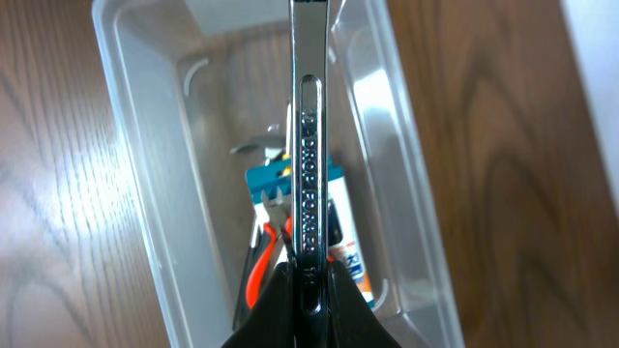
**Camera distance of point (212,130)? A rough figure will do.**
297 mm

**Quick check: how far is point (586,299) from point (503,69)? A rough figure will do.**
249 mm

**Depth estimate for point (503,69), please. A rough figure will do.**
311 mm

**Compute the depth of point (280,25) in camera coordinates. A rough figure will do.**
299 mm

